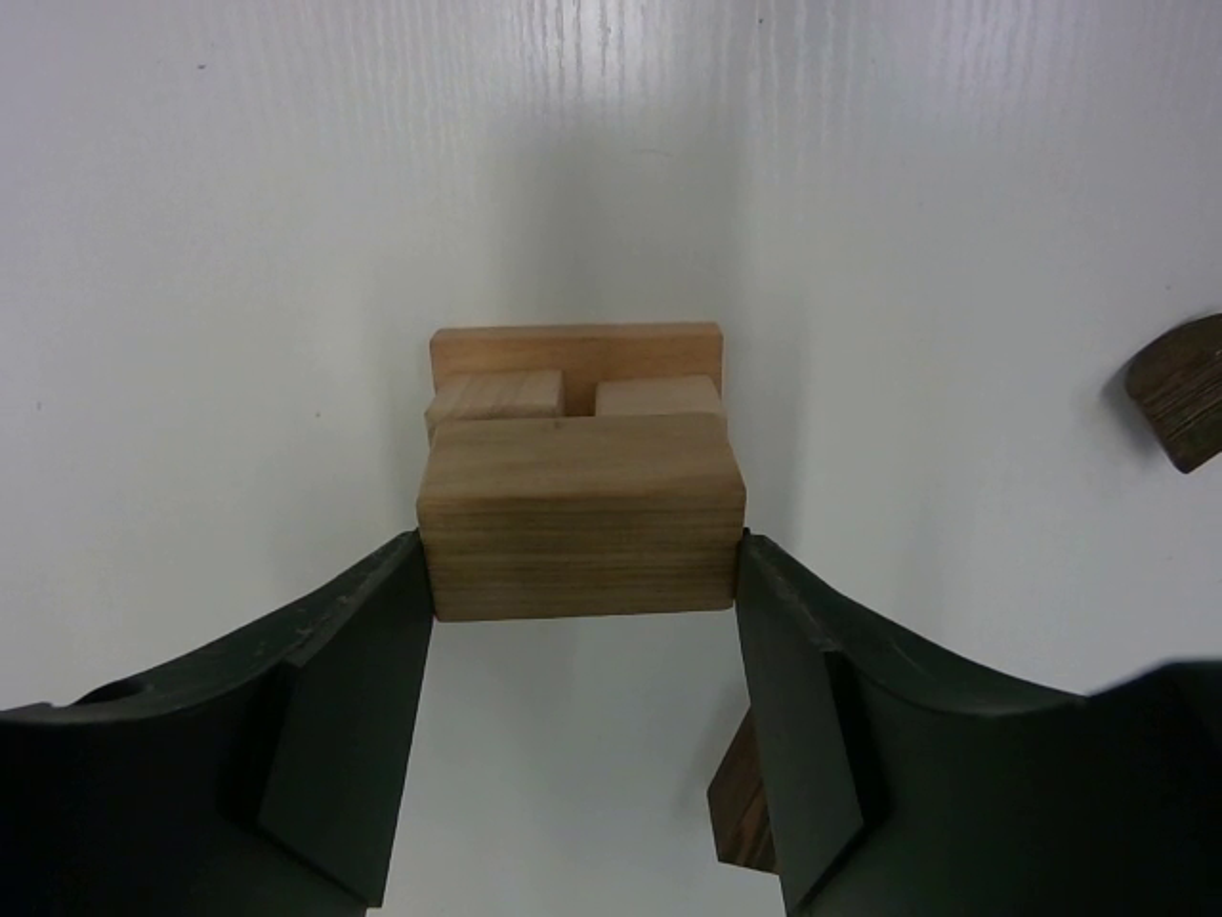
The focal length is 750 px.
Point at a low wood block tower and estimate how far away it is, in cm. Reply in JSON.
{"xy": [575, 352], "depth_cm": 19.0}
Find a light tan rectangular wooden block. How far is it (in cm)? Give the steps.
Pixel: (577, 522)
Opposite edges: (419, 523), (743, 510)
Size in pixels = sqrt((743 - 419)**2 + (523 - 510)**2) = 324 px
True size ~ 6.0 cm
Depth = focal length * true size / size in pixels = 750 * 6.0 / 324 = 13.9 cm
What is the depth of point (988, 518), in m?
0.22
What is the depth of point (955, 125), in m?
0.18
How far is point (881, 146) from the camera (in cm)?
18.4
